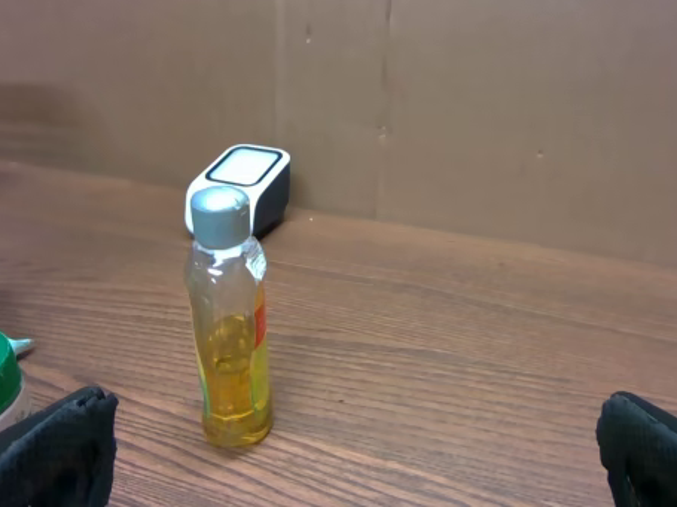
**Question:** Which direction of camera yaw, left or right, would bring the bottle @ 226,268 closer to the middle of the image?
**Answer:** left

**Question:** After a pan to centre the silver cap @ 219,202 that goes twice as far as needed, on which side of centre does the silver cap @ 219,202 end up, left or right?
**Answer:** right

